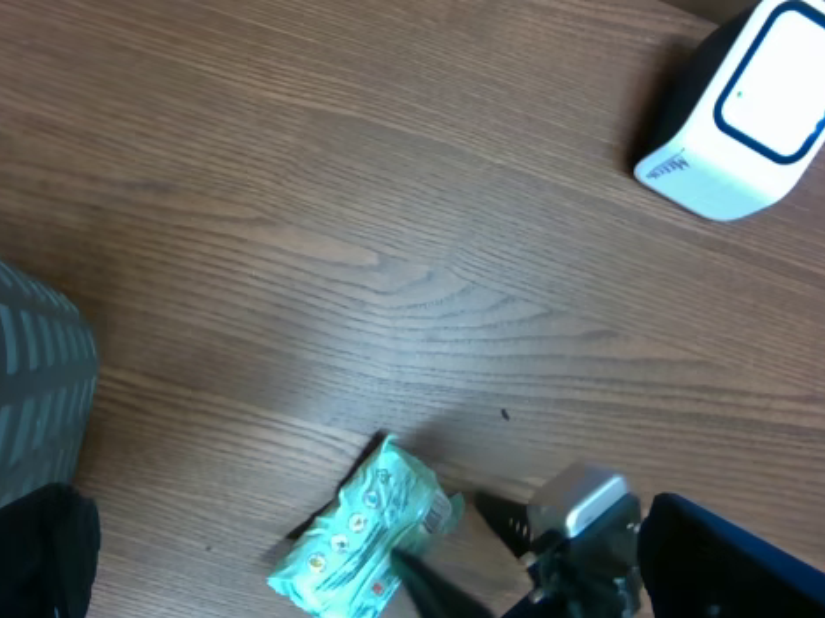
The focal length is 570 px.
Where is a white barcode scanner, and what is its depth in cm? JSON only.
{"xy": [771, 79], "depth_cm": 35.8}
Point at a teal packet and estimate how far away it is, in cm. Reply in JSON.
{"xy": [392, 510], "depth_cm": 37.0}
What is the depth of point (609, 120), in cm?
42.7
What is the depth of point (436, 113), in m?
0.41
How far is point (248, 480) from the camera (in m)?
0.38
